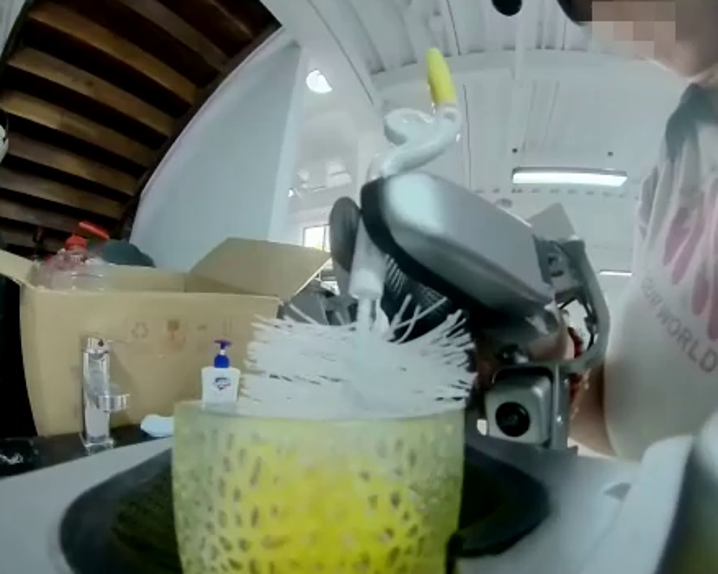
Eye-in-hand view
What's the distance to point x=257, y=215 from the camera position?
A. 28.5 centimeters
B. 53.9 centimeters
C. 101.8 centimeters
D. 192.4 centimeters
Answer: C.
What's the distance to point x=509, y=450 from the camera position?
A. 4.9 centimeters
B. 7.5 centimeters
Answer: B.
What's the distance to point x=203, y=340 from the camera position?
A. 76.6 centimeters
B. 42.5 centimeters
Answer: B.
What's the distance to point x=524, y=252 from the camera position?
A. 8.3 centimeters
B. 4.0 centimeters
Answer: A.
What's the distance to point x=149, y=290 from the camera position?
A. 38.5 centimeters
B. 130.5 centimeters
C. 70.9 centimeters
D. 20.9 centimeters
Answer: C.
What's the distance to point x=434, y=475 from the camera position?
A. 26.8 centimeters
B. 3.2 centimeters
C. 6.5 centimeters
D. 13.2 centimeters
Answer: C.
